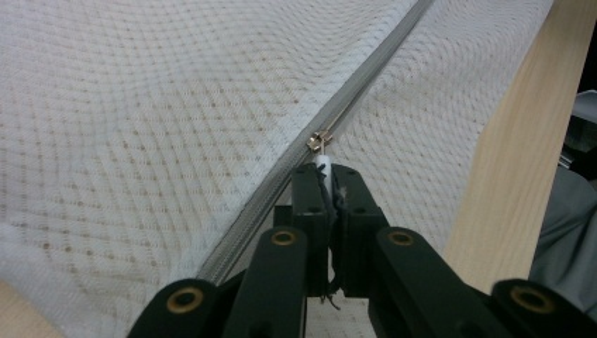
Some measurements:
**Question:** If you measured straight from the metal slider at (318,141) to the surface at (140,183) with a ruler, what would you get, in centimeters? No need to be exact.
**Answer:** 8cm.

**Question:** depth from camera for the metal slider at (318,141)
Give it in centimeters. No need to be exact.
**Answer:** 13cm.

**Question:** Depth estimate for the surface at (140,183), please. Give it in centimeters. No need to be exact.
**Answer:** 13cm.

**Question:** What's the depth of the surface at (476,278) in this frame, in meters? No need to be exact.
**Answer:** 0.14m.

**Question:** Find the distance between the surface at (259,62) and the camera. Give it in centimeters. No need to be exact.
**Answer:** 16cm.

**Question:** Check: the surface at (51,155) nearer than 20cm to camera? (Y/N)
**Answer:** Y.

